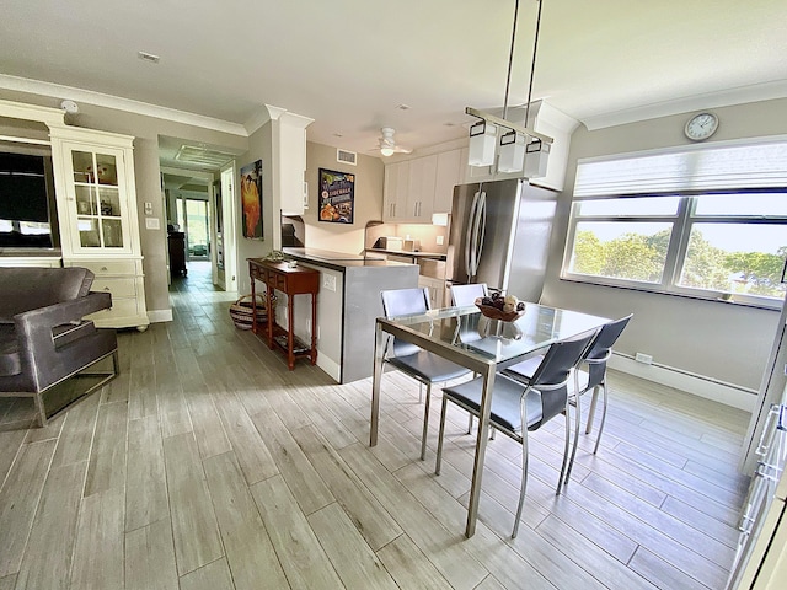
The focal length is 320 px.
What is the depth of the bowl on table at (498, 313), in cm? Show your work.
Endpoints: (477, 307), (524, 311)
Real size ≈ 28.0 cm
Size in the image = √((524 - 477)² + (311 - 307)²) = 47 px
Depth = focal length · real size / size in the image = 320 · 28.0 / 47 = 190.6 cm
